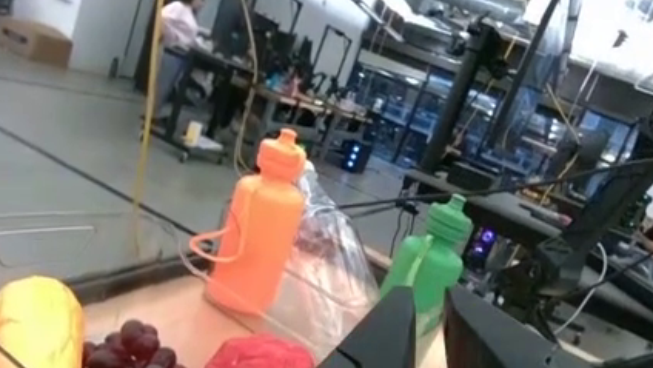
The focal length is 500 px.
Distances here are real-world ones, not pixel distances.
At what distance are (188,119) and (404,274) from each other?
4375mm

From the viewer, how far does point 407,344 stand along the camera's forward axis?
75 millimetres

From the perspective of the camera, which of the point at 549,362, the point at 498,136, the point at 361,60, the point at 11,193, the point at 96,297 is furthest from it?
the point at 361,60

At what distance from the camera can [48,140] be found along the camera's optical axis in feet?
12.246

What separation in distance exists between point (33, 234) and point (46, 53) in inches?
243.06

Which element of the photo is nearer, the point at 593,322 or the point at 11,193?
the point at 593,322

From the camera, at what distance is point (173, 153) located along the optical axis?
4.502 metres

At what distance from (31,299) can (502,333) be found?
327 millimetres

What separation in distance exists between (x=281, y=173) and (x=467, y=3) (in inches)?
208.46

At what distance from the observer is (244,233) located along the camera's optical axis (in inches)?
20.24

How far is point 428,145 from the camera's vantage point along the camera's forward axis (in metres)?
1.278

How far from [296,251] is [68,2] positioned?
19.963 feet

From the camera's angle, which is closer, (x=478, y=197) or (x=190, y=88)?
(x=478, y=197)

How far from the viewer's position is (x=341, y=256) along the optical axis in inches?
21.82

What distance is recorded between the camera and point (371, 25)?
532.0cm

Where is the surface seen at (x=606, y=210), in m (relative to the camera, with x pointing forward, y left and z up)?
(0.636, -0.378, -0.035)

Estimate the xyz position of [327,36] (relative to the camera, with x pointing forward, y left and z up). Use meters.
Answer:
(5.285, -0.025, 1.517)

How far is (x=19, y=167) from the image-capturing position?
3077mm

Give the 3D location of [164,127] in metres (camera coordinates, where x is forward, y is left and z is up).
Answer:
(4.645, 1.423, 0.496)

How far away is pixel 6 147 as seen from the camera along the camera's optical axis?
334.7 cm

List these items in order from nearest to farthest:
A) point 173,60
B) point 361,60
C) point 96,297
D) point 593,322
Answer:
1. point 96,297
2. point 593,322
3. point 173,60
4. point 361,60

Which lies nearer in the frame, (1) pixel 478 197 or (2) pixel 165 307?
(2) pixel 165 307

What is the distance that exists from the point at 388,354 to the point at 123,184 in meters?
3.594
